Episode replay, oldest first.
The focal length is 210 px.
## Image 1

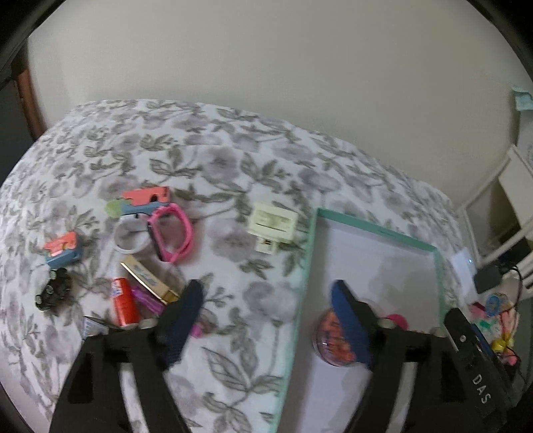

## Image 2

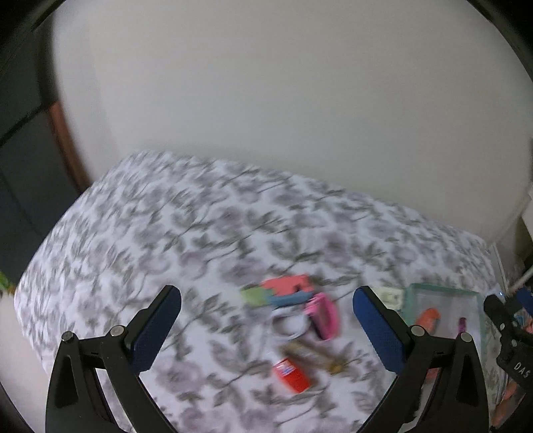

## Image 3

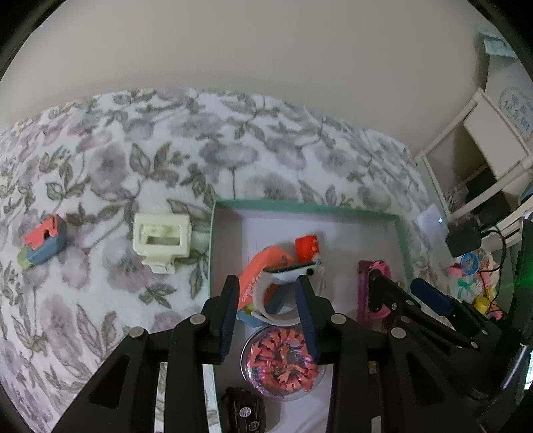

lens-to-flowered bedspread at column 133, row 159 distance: 203 mm.
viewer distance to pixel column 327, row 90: 307 mm.
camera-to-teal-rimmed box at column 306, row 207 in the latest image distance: 203 mm.
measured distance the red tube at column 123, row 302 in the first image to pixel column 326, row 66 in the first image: 490 mm.
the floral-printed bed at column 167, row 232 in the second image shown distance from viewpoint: 373 mm.
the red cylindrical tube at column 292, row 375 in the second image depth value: 208 mm.
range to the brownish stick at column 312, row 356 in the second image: 223 mm.
